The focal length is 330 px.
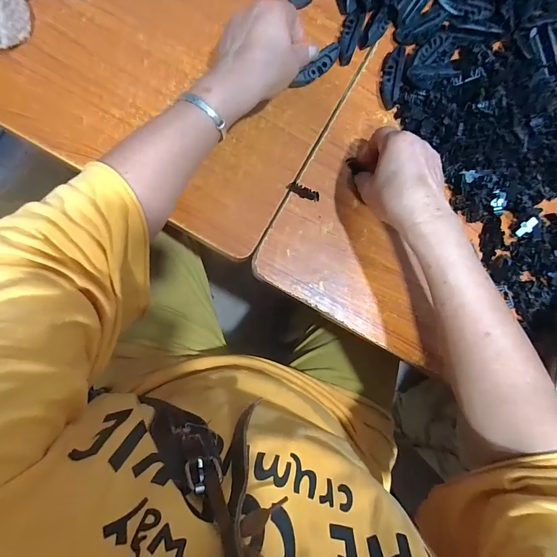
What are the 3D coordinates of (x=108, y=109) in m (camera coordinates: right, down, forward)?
(-0.188, -0.187, 0.369)

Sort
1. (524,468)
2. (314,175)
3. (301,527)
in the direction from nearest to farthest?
(301,527) < (524,468) < (314,175)

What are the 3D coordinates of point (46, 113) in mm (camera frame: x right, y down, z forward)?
(-251, -179, 362)

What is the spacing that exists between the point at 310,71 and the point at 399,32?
0.427ft

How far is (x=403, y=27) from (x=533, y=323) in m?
0.391

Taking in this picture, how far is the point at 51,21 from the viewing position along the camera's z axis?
1.209 ft

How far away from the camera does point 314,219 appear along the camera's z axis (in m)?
0.379

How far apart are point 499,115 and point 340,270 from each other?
0.885 ft

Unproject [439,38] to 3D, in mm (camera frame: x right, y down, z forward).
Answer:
(191, -286, 398)

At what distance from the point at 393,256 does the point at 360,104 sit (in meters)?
0.188

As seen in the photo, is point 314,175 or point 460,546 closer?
point 460,546

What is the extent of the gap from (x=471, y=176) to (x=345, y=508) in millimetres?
370

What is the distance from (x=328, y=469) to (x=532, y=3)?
59.1cm

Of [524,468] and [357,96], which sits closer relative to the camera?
[524,468]

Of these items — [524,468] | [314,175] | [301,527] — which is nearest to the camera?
[301,527]

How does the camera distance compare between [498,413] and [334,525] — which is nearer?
[334,525]

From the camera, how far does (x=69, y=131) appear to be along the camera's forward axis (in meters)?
0.360

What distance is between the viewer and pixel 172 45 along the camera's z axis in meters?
0.384

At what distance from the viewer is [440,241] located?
0.280 metres

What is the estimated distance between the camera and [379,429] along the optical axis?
1.433 ft

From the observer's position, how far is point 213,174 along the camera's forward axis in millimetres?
371

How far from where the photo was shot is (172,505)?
0.623 ft

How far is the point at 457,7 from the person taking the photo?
0.414 m
